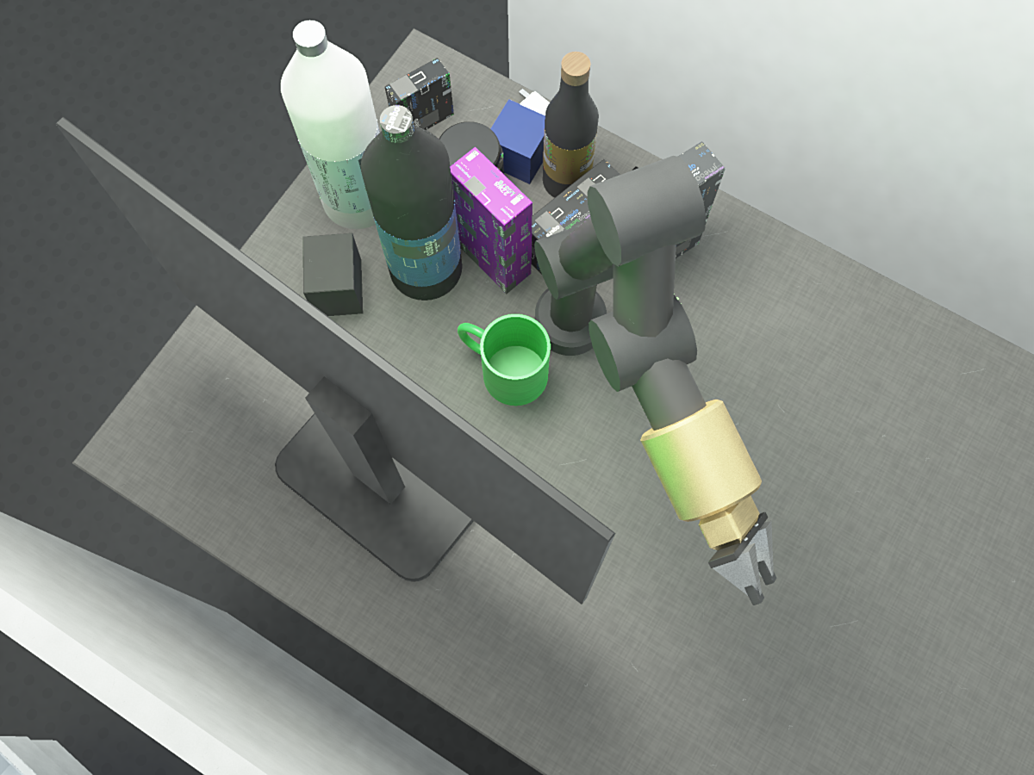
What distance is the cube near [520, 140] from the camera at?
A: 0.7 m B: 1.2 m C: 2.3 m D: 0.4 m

B

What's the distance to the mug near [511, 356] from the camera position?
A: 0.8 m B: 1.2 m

B

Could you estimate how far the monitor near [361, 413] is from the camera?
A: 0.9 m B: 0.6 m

A

